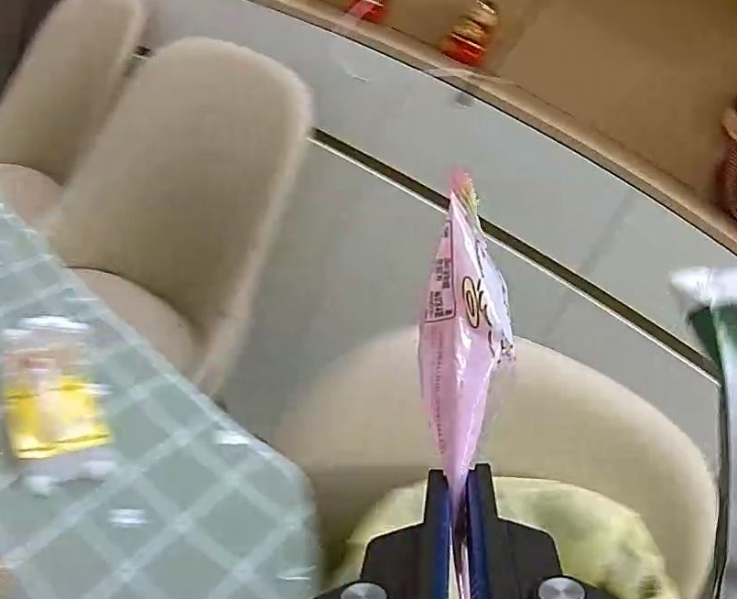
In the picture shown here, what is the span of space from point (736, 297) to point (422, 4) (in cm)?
113.1

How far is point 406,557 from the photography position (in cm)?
9.3

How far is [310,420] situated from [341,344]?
0.756 meters

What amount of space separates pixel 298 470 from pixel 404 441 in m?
0.077

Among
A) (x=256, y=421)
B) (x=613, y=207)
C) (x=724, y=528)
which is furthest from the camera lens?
(x=256, y=421)

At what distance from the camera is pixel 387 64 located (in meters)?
0.900

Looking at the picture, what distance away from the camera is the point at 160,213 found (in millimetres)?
913

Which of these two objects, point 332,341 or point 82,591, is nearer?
point 82,591

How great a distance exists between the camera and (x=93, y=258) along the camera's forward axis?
38.08 inches

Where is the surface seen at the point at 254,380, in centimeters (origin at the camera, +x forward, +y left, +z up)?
(128.7, 27.0, -18.4)

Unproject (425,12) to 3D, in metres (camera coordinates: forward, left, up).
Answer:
(1.106, -0.102, 0.625)

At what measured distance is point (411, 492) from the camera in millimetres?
346

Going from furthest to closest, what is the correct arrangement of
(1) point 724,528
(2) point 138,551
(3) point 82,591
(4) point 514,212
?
(4) point 514,212 > (2) point 138,551 > (3) point 82,591 > (1) point 724,528

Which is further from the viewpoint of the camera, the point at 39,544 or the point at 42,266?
the point at 42,266

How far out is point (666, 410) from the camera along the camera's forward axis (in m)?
0.873

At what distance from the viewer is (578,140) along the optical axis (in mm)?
812

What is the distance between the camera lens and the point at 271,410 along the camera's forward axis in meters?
1.301

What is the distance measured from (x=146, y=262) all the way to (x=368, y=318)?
17.15 inches

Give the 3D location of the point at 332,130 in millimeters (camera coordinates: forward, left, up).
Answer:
(989, 70, 305)

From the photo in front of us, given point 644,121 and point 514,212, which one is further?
point 644,121

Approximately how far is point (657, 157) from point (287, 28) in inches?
29.97

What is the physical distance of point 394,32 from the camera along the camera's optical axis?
1.089 m

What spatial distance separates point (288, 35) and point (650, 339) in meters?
0.841
